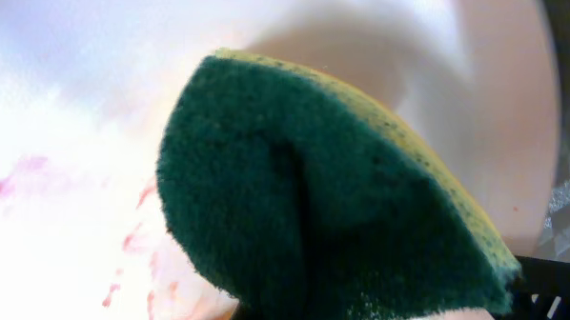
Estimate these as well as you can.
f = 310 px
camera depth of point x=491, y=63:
9.7 cm.
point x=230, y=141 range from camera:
6.7 cm.
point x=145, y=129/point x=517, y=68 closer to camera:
Point x=145, y=129.
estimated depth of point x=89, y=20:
6.7 cm.
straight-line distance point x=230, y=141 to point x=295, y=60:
2.7 cm.
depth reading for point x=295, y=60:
7.7 cm.
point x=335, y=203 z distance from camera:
6.2 cm.
